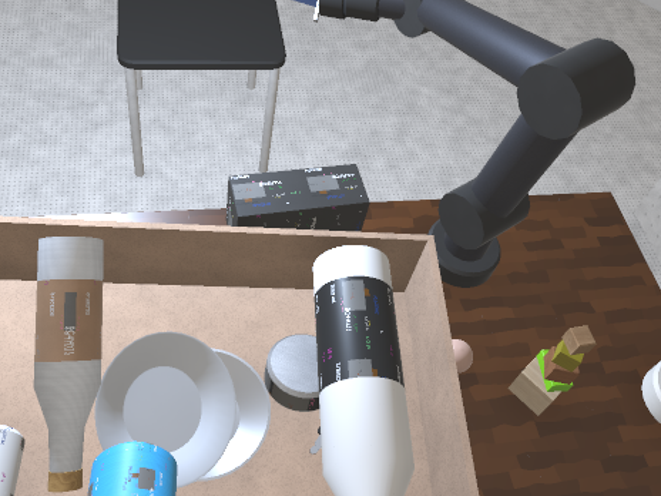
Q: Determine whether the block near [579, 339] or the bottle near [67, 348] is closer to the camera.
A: bottle
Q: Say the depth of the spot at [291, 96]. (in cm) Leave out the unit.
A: 246.2
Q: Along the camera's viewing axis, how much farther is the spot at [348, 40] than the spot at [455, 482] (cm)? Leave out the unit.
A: 197.0
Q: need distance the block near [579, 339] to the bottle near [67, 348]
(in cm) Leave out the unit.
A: 51.4
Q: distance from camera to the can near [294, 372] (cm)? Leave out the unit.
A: 78.1
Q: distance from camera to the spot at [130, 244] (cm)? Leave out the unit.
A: 80.2
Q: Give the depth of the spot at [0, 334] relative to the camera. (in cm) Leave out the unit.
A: 80.9
